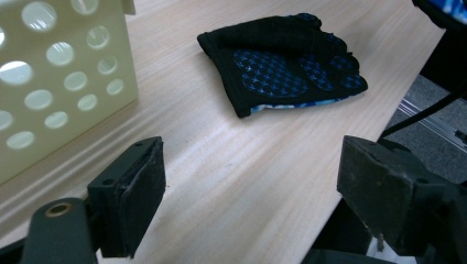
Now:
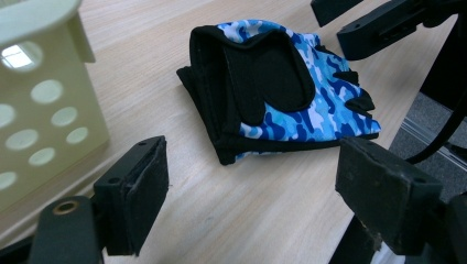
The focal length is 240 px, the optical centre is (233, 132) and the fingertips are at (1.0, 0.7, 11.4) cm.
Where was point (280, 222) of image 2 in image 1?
[292, 170]
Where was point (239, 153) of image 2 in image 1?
[254, 106]
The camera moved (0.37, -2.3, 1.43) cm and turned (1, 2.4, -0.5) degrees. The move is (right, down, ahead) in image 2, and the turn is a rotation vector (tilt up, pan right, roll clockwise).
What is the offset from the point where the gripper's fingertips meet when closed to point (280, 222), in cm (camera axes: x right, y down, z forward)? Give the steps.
Same point in image 1: (292, 170)
Lens distortion: small
Without the rotation = (292, 170) rotated by (-1, -2.4, 0.5) degrees = (281, 174)
Shift in y = 174 - 222 = -48 px
Pixels from centre = 174 - 132 = 42 px
Depth = (focal length * move down - pixels from centre * move ahead) / shift = (240 * (-2.3) - 42 * 1.43) / (-48) = (-552 - 60.06) / (-48) = -612.06 / (-48) = 12.8 cm
Right of the camera = (x - centre x) * depth / focal length = (280 - 233) * 12.8 / 240 = 2.5 cm
Down from the camera = (y - centre y) * depth / focal length = (222 - 132) * 12.8 / 240 = 4.8 cm
Offset = (right, down, depth) - fingertips = (2.5, 4.8, 12.8) - (1.0, 0.7, 11.4) = (1.5, 4.1, 1.4) cm
If I closed now, would that point be between the fingertips? no
